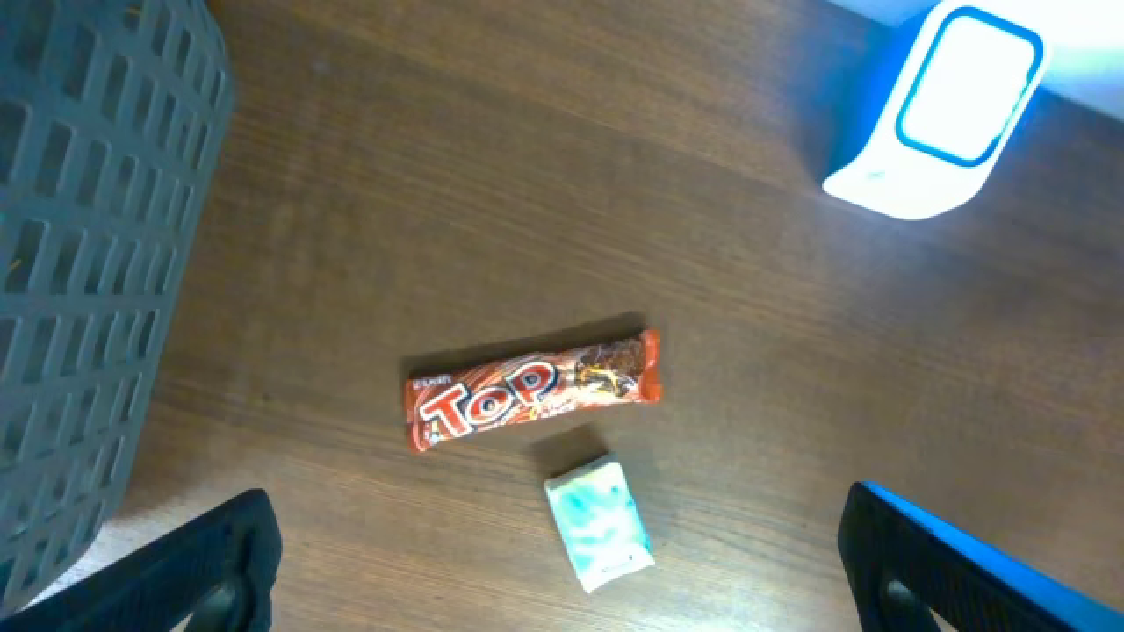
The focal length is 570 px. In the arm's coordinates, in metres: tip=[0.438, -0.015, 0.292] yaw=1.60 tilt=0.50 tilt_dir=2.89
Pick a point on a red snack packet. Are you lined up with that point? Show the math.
Red snack packet: pixel (513, 392)
Spot straight below the gripper: (496, 378)
Offset right in the image ≈ 0.011 m
Offset up in the image ≈ -0.009 m
Image right, in the arm's axes = (cos(yaw), sin(yaw)) = (cos(1.60), sin(1.60)) = (-0.029, 1.000)
Image up, in the arm's axes = (-sin(yaw), cos(yaw)) = (-1.000, -0.029)
Move = offset right * image right + offset up * image up = 0.011 * (-0.029, 1.000) + (-0.009) * (-1.000, -0.029) = (0.009, 0.011) m
Target = tip + move = (0.438, -0.015) + (0.009, 0.011) = (0.447, -0.004) m
Distance to move = sqrt(0.009^2 + 0.011^2) = 0.014 m
Lined up (within 0.02 m)? 0.014 < 0.02, so yes
